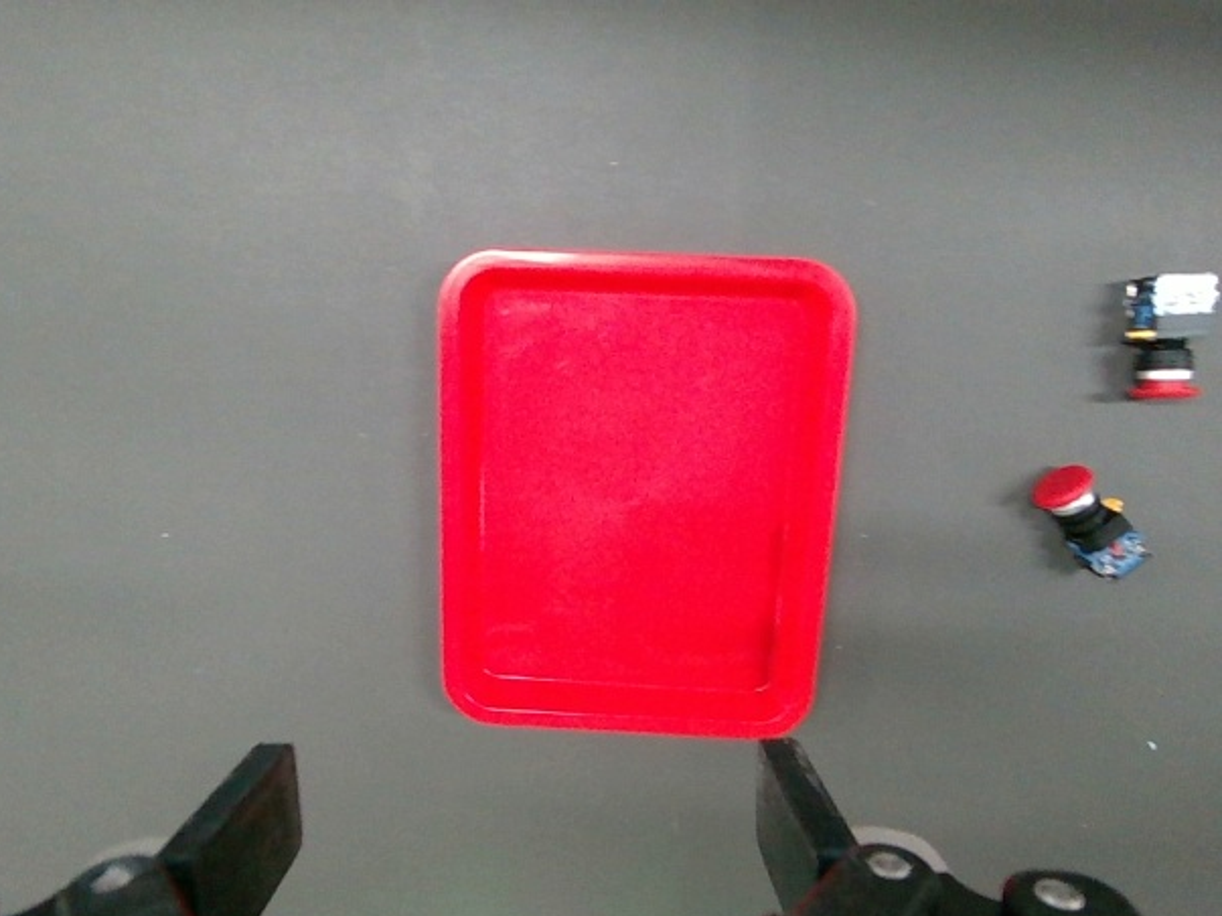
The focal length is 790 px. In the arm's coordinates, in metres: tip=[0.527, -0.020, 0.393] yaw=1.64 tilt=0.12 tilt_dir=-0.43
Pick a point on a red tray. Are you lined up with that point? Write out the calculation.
Red tray: at (647, 491)
Where the gripper would land: (598, 473)
Error right in the picture: about 0.034 m
Error up in the picture: about -0.013 m
Picture right, in the arm's axes = (cos(yaw), sin(yaw)) = (cos(1.64), sin(1.64)) = (-0.069, 0.998)
Picture up, in the arm's axes = (-sin(yaw), cos(yaw)) = (-0.998, -0.069)
Move = error right * picture right + error up * picture up = 0.034 * (-0.069, 0.998) + (-0.013) * (-0.998, -0.069) = (0.011, 0.035) m
New position = tip + move = (0.527, -0.020) + (0.011, 0.035) = (0.538, 0.015) m
Length of the move = sqrt(0.011^2 + 0.035^2) = 0.037 m
Lined up (within 0.02 m)? 0.037 >= 0.02, so no
